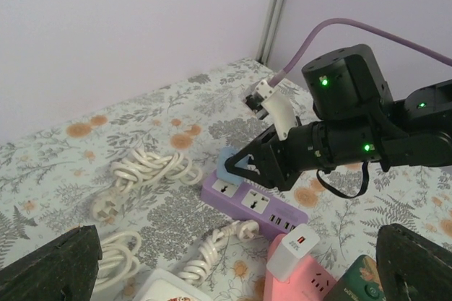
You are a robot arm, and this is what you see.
**If the arm must approach the white charger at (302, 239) from the side without crossing over the light blue plug in the image, should it come from the left or right?**
Right

**If you had to point to where the white charger isn't, would you point right or left of centre?**
Left

**Reading the picture upward from its lower edge, which comes last, the white charger or the light blue plug?**
The light blue plug

